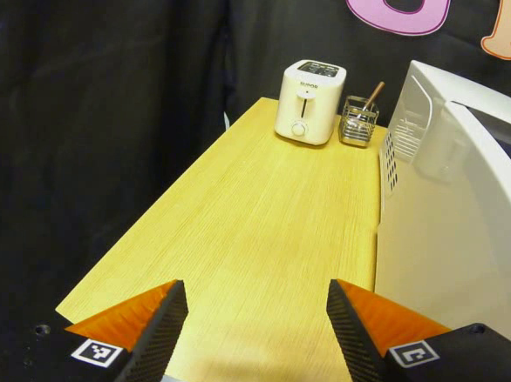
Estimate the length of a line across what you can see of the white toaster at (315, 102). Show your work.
Actual span ≈ 12.0 cm
Edge pixels: (280, 94), (337, 108)
Apparent span = √((337 - 280)² + (108 - 94)²) = 59 px
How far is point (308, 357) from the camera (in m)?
0.230
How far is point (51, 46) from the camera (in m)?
0.282
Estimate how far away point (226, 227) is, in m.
0.379
